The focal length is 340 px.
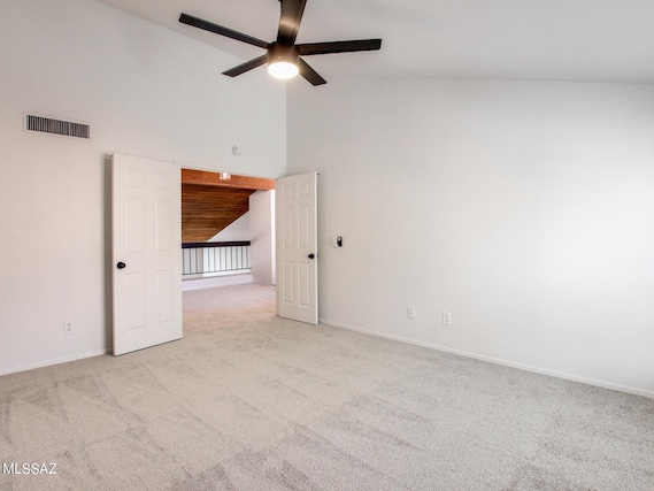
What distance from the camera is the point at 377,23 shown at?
281 centimetres

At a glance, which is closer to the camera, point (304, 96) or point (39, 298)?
point (39, 298)

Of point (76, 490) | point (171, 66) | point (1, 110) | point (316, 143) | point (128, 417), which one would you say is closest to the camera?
point (76, 490)

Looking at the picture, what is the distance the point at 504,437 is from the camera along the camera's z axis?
2180 mm

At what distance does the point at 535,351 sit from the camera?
126 inches

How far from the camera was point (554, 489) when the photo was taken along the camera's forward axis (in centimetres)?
175

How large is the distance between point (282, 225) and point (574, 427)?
12.9ft

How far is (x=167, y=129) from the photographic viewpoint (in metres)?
4.00

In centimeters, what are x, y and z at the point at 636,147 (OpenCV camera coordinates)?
(244, -77, 274)

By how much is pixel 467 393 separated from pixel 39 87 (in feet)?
15.2

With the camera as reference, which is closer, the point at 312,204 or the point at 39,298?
the point at 39,298

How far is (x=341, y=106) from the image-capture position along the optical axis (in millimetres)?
4513

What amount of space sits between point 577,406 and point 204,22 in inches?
151

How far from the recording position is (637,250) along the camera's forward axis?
275 centimetres

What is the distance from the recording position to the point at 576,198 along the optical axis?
2.97 metres

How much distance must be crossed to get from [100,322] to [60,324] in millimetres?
339

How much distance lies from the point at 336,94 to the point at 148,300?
11.2ft

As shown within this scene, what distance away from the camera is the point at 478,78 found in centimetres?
340

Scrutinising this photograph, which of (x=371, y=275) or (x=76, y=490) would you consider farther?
(x=371, y=275)

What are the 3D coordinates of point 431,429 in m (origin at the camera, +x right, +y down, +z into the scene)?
(0.68, 1.20, 2.25)

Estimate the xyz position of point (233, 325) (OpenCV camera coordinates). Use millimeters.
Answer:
(-1270, 1096, 4689)

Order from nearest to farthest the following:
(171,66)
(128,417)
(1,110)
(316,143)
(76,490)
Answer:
(76,490), (128,417), (1,110), (171,66), (316,143)

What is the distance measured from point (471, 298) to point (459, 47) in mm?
2305
